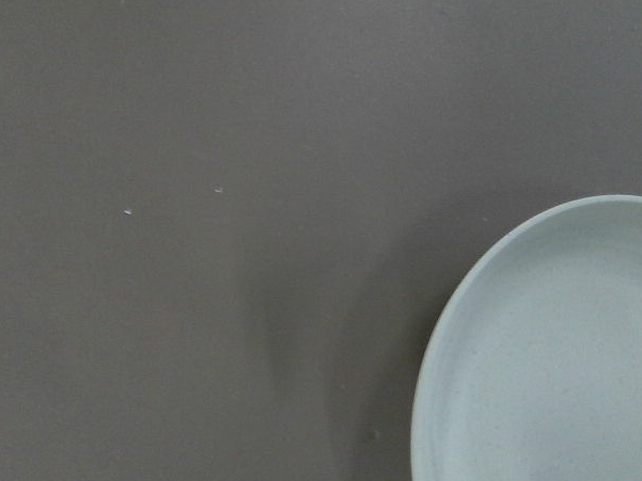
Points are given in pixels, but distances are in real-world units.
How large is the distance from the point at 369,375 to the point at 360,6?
0.165 m

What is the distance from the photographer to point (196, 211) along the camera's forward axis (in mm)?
200

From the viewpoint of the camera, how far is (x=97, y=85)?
0.196 metres

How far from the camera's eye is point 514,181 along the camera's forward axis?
0.774 ft

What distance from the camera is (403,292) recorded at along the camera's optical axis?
0.218 meters

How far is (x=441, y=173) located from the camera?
22.7 centimetres

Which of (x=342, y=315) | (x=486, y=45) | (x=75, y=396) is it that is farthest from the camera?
(x=486, y=45)

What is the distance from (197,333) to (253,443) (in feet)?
0.161

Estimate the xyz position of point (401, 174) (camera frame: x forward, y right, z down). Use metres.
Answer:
(0.223, 0.036, -0.030)

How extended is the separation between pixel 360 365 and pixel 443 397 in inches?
1.44

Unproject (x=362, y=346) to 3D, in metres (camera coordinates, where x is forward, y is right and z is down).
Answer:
(0.211, 0.018, 0.045)

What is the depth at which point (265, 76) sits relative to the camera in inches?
8.35

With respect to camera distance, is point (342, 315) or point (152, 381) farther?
point (342, 315)

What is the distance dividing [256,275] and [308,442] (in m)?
0.071

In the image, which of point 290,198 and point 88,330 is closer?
point 88,330

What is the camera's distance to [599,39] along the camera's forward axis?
10.05 inches

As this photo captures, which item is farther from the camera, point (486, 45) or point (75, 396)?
point (486, 45)

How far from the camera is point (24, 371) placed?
0.591ft

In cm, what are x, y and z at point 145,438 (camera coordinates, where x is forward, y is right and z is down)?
(18.8, -6.6, 7.5)

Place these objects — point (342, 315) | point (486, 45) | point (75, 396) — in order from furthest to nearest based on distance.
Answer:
point (486, 45) → point (342, 315) → point (75, 396)

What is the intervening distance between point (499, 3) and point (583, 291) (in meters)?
0.145

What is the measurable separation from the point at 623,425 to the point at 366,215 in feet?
0.503

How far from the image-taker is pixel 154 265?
0.638ft
